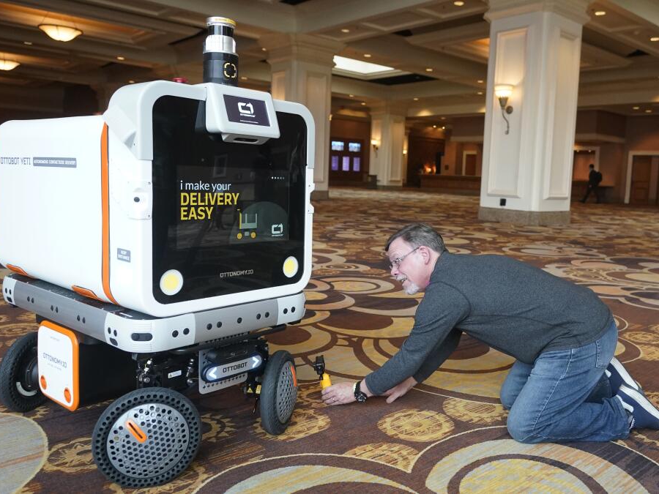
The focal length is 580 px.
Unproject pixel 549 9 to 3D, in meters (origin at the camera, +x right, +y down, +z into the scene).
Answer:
(3.27, -3.53, 8.52)

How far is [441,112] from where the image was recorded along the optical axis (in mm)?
22128

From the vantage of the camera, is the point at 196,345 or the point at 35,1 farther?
the point at 35,1

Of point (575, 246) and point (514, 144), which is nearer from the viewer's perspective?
point (575, 246)

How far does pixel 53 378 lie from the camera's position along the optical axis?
1.57m

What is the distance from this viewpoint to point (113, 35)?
13.8 metres

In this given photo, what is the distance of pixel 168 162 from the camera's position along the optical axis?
1.35 meters

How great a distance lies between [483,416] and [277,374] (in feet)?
2.41

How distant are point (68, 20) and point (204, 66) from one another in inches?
535

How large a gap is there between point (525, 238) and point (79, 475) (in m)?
6.40

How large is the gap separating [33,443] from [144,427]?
0.46 metres

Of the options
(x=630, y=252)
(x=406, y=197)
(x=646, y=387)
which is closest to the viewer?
(x=646, y=387)

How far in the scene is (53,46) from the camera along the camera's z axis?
14.3 meters

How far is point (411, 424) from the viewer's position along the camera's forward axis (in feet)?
5.97

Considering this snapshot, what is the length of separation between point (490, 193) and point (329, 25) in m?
4.64

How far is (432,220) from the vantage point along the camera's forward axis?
29.8 feet

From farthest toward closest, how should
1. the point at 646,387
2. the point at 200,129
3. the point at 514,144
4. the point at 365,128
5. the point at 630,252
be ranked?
the point at 365,128 > the point at 514,144 > the point at 630,252 > the point at 646,387 > the point at 200,129

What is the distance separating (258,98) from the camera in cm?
146

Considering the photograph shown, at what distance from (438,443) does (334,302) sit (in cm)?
175

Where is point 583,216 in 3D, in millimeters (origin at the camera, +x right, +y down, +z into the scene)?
(5316, -644, 12012)

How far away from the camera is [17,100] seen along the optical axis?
24.4m

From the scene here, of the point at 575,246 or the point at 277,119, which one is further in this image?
the point at 575,246

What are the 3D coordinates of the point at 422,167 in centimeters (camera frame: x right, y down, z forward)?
(522, -450, 3243)
